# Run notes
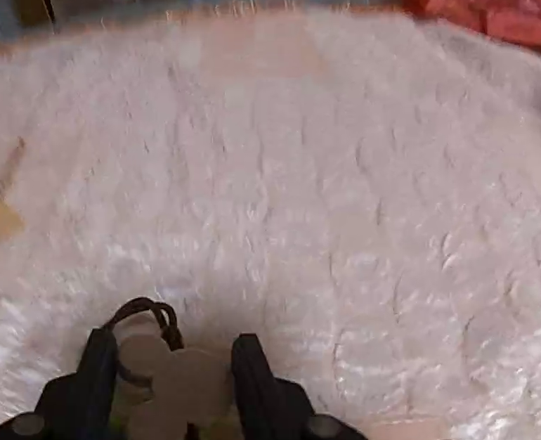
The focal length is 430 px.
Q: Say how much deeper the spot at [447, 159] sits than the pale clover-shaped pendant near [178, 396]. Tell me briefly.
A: 13.3 centimeters.
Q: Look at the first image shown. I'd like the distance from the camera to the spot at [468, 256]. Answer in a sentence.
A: The depth is 18.8 centimeters.
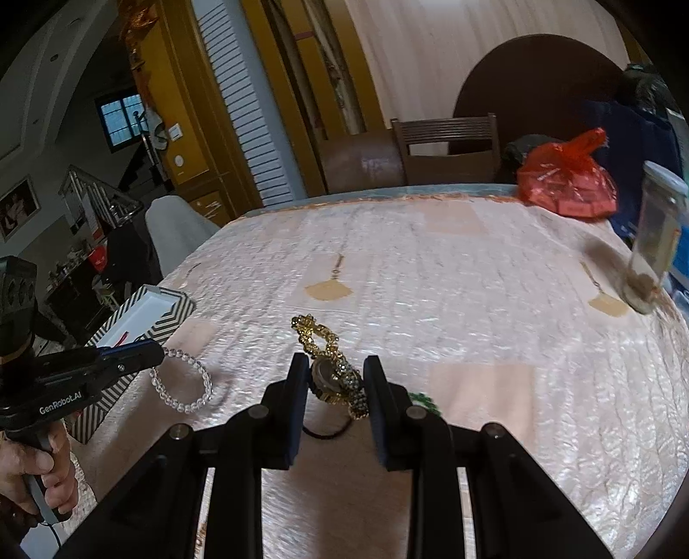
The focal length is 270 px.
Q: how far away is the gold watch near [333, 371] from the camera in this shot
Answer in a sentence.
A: That's 12.3 centimeters.
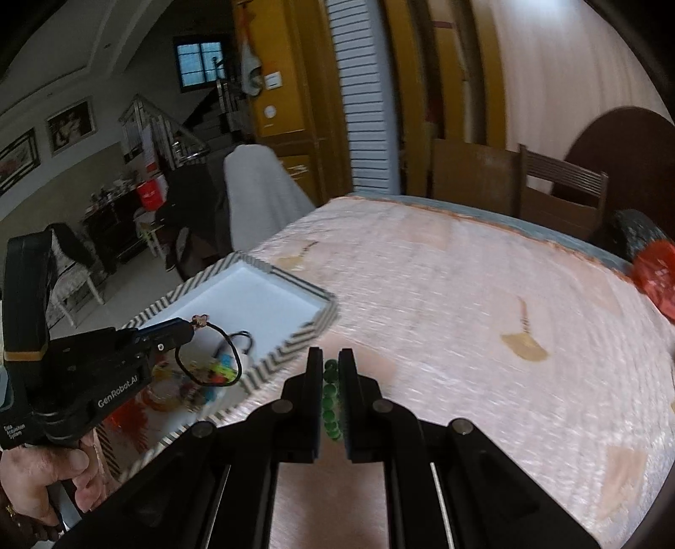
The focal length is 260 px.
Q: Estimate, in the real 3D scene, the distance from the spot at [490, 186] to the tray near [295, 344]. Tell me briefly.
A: Approximately 93.6 centimeters.
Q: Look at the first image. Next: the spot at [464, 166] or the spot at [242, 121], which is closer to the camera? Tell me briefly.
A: Going with the spot at [464, 166].
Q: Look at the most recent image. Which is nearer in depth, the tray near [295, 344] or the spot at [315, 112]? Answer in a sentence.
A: It looks like the tray near [295, 344] is nearer.
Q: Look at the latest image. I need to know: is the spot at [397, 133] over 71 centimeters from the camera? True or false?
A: true
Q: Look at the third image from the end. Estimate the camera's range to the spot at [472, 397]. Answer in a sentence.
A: That's 14.0 centimeters.
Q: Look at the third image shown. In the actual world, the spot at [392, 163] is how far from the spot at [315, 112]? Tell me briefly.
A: Approximately 42.4 centimeters.
